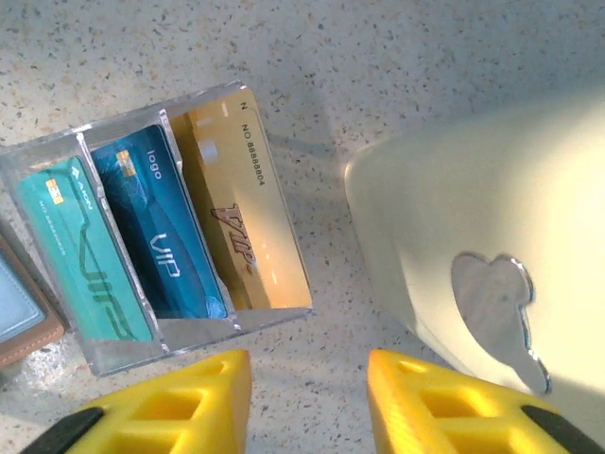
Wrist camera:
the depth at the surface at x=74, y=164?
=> Around 0.149 m
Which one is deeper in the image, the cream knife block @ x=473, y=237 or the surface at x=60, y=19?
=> The surface at x=60, y=19
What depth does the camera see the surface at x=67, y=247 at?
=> Around 0.173 m
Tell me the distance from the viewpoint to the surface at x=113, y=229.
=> Around 0.155 m
